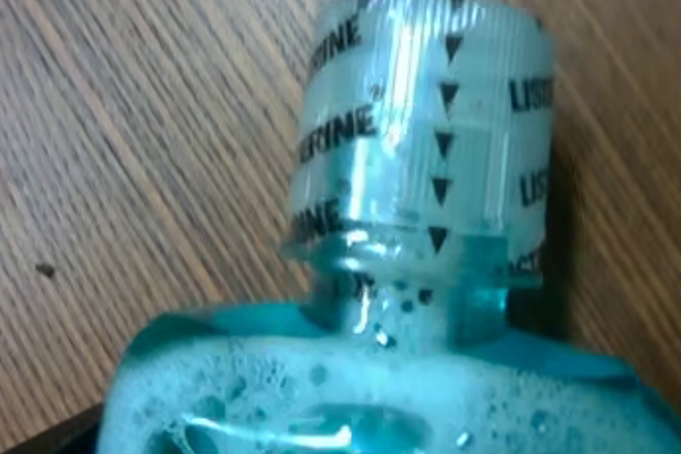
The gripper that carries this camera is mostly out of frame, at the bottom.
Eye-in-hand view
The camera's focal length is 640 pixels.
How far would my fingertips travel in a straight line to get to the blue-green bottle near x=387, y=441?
The blue-green bottle near x=387, y=441 is 3.2 centimeters away.
